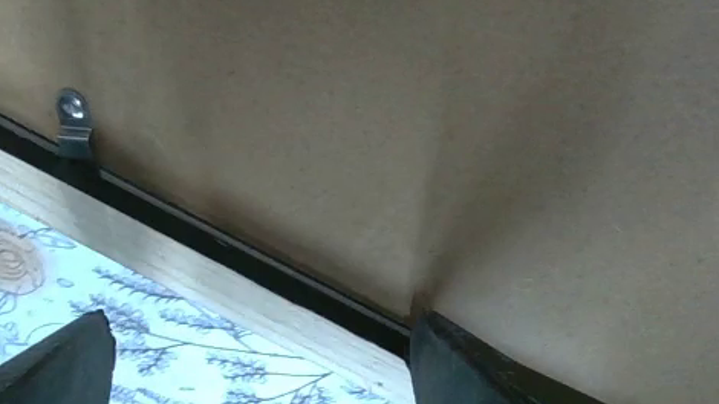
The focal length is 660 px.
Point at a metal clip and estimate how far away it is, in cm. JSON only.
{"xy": [74, 109], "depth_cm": 14.3}
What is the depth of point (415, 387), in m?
0.146
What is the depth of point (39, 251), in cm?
18.9
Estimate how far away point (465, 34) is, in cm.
11.5
